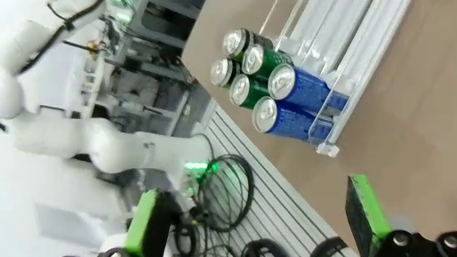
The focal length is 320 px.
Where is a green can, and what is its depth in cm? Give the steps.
Position in the image: (247, 90)
Edge pixels: (243, 107), (254, 78)
Size in the image = sqrt((254 - 243)^2 + (107 - 78)^2) = 31 px
Physical size: about 4.7 cm
Distance = focal length * physical size / size in the image = 320 * 4.7 / 31 = 48.5 cm
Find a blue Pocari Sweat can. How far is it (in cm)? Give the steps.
Position in the image: (292, 85)
Edge pixels: (302, 107), (313, 75)
Size in the image = sqrt((313 - 302)^2 + (107 - 75)^2) = 34 px
Physical size: about 4.8 cm
Distance = focal length * physical size / size in the image = 320 * 4.8 / 34 = 45.2 cm
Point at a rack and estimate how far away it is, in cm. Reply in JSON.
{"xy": [344, 20], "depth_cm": 55.8}
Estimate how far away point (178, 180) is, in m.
0.994
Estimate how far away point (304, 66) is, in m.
0.580
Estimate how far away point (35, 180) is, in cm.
250.9
